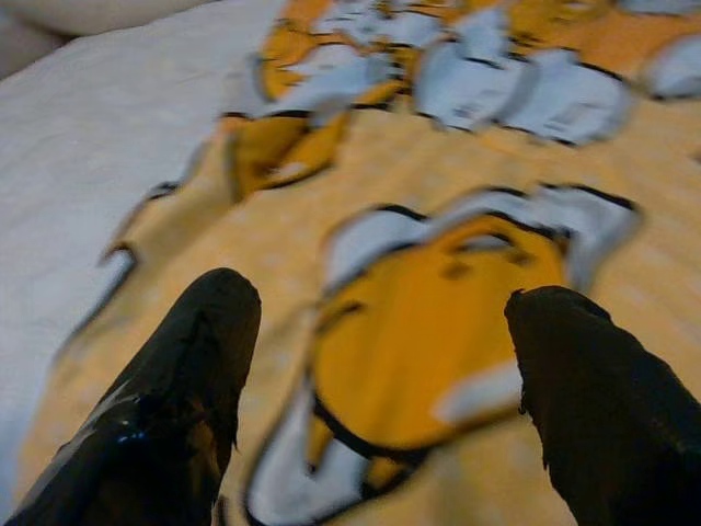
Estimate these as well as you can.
Comparing pixel (554, 338) with pixel (228, 173), the nearer to the camera is pixel (554, 338).
The distance from pixel (264, 355) to pixel (692, 185) is 10 in.
As the crow flies, pixel (228, 173) to pixel (554, 338) is 12 in.
Relative to the camera, pixel (148, 212) sits at a depth of 12 in.
